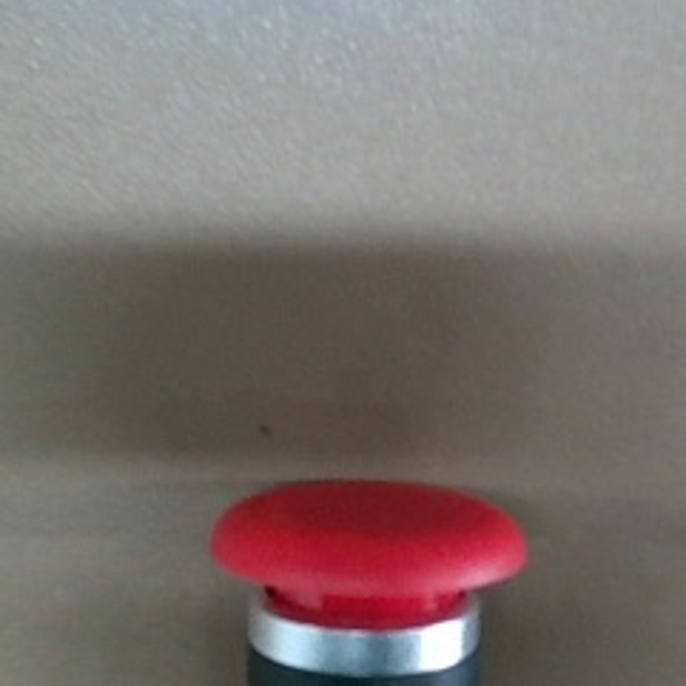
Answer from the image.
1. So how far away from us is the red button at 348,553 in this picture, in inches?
Maybe 5.0 inches.
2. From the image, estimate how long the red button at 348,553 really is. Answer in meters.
I'd put the red button at 348,553 at 0.038 meters.
